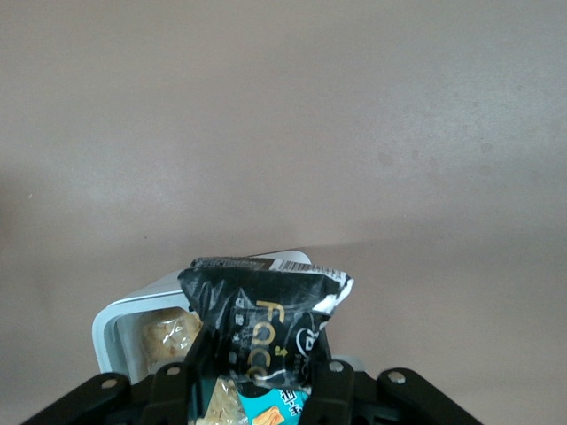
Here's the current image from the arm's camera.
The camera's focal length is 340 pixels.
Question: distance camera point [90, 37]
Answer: That's 33.2 cm.

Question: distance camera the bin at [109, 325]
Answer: That's 22.7 cm.

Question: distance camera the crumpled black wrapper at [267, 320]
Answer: That's 12.5 cm.

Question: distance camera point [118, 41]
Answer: That's 32.9 cm.

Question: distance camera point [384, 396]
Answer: That's 10.3 cm.

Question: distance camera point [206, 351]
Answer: That's 13.3 cm.

